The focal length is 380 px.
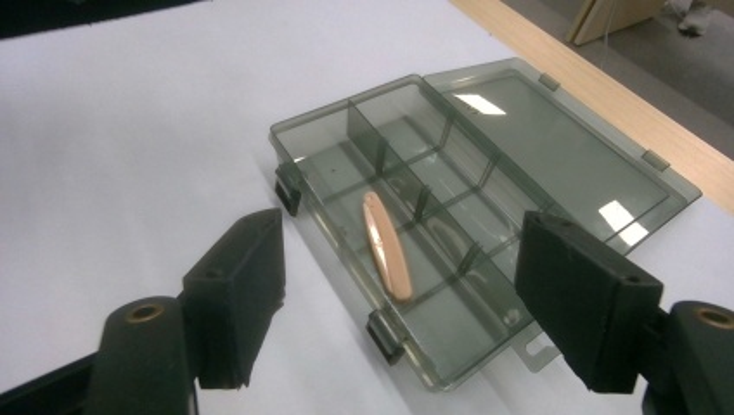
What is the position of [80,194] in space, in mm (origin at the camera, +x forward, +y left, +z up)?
(266, 203, 9)

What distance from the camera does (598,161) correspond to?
0.306 metres

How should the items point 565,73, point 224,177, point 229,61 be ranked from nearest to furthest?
point 224,177 < point 229,61 < point 565,73

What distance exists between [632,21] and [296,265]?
197.2 centimetres

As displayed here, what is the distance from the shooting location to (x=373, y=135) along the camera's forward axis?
0.268m

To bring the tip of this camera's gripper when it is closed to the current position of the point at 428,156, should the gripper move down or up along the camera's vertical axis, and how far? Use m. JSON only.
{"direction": "up", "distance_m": 0.048}

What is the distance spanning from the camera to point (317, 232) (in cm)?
26.2

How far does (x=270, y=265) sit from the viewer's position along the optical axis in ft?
0.285

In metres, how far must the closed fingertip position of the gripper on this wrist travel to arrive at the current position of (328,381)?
0.136

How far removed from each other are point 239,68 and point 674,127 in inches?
17.10

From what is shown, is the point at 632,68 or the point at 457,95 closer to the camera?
the point at 457,95

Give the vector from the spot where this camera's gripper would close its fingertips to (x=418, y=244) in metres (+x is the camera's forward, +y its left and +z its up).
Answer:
(0.147, -0.027, -0.019)

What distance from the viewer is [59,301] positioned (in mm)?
224

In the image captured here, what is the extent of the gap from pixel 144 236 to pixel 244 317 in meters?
0.219

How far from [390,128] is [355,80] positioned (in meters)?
0.071

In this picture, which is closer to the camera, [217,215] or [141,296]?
[141,296]

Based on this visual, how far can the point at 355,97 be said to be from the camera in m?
0.282

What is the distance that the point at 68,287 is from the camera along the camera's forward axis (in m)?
0.229

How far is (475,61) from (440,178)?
16.6 cm

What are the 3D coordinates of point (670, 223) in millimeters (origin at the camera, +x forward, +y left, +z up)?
(286, -234, -13)

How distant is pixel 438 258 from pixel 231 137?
19.0 cm

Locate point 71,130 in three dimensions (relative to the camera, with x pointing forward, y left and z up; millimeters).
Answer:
(297, 235, 61)

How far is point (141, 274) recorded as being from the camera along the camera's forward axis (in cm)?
23.6

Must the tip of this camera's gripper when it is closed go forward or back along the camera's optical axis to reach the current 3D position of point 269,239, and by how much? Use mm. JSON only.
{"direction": "back", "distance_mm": 26}

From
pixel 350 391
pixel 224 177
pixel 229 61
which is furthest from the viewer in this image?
pixel 229 61

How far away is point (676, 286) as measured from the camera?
25.7 centimetres
